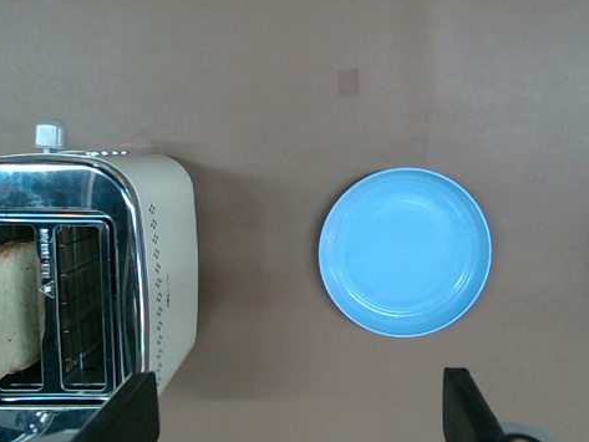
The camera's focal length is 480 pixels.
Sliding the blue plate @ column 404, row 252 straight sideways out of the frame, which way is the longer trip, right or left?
left
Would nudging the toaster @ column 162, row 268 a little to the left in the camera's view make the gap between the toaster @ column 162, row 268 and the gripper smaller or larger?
larger
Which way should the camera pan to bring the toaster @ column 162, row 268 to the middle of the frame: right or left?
left
